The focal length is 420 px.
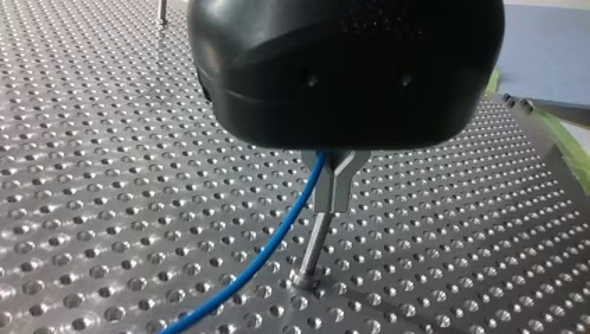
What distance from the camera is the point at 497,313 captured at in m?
0.258

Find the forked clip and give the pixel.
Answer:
[338, 183]

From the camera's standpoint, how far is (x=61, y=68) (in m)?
0.394

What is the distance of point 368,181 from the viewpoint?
35.4 centimetres

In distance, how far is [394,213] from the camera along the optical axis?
12.59 inches

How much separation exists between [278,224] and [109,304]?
0.113 m

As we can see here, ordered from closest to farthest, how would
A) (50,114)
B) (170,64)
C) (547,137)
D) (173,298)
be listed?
(173,298) → (50,114) → (170,64) → (547,137)

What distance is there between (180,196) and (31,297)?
10.5 cm

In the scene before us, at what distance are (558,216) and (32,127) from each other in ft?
1.435

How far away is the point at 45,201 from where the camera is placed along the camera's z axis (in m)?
0.244

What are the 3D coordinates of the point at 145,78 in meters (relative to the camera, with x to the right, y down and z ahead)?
(-0.153, -0.101, 0.420)

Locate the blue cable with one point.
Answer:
(278, 241)

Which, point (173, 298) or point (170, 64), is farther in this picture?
point (170, 64)

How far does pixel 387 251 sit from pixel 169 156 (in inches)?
6.81

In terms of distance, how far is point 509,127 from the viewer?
0.571 m

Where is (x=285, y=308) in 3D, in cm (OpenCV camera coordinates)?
(-0.7, 6.6, 21.9)

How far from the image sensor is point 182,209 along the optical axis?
0.872 feet

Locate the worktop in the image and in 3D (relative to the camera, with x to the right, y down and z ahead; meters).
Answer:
(105, 173), at (-0.128, -0.005, 0.279)

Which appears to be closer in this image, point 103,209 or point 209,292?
point 209,292

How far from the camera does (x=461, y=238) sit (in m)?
0.313
